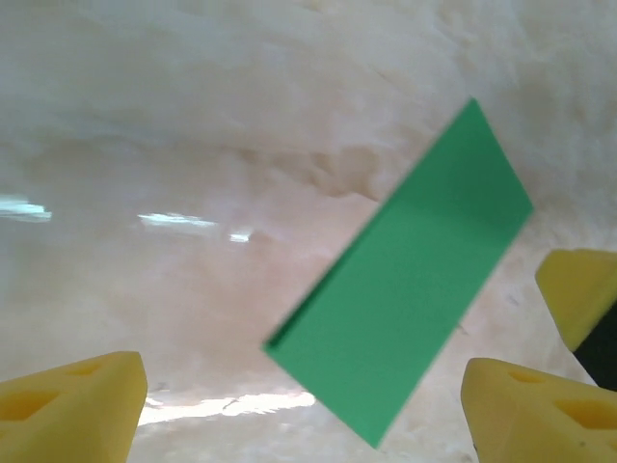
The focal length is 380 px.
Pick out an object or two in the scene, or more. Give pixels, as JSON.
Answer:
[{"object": "paper", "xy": [405, 280]}]

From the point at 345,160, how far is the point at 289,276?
6.3 cm

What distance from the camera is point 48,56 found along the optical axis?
12.8 centimetres

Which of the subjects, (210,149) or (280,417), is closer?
(210,149)

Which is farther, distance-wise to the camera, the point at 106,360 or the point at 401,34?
the point at 401,34

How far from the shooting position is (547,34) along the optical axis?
0.256 meters

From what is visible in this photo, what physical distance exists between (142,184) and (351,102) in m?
0.105

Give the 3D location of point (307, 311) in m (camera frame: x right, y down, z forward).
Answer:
(0.002, 0.037, 0.184)

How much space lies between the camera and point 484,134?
23.4cm

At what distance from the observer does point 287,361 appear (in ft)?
0.596

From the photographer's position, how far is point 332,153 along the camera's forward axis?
0.184 meters

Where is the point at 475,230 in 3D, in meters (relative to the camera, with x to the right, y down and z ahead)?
(0.109, -0.003, 0.238)

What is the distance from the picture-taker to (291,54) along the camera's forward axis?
0.555 ft

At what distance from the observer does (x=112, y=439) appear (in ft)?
0.260

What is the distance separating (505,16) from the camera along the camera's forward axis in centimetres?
23.5

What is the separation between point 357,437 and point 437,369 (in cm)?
6.5

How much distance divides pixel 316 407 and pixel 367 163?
0.127 meters

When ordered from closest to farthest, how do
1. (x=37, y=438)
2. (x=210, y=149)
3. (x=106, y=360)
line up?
(x=37, y=438), (x=106, y=360), (x=210, y=149)
